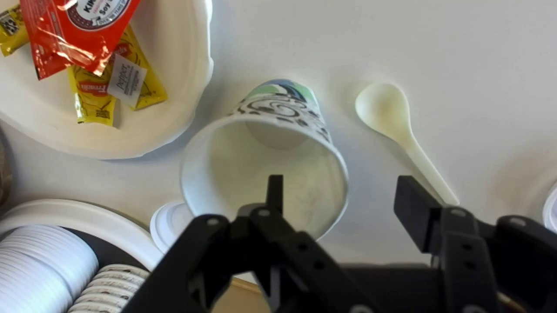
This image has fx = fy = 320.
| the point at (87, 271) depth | 33.2 cm. |
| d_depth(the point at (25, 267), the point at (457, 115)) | 3.8 cm. |
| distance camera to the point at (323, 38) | 22.9 cm. |
